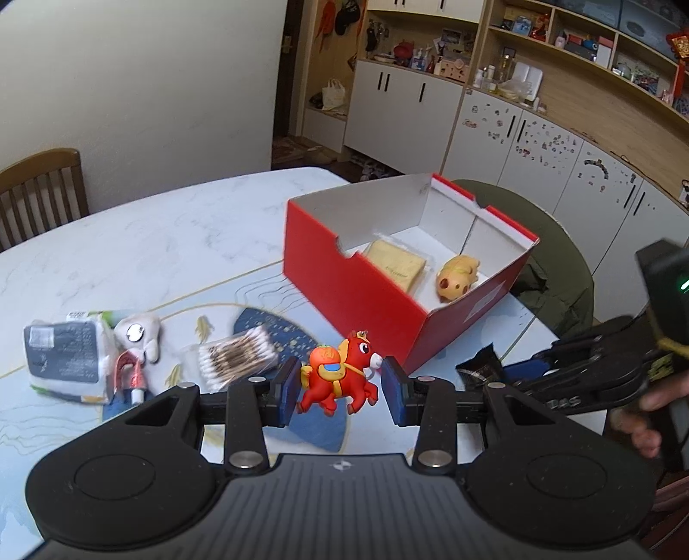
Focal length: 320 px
viewer distance to point (553, 295):
59.3 centimeters
measured depth of point (394, 342):
28.9 centimeters
camera-to-point (596, 258) distance:
143.4 centimeters
point (408, 419) depth estimate:
9.9 centimeters
sensor-to-point (285, 33) distance:
230.5 centimeters
point (184, 194) z distance from camera:
54.4 centimeters
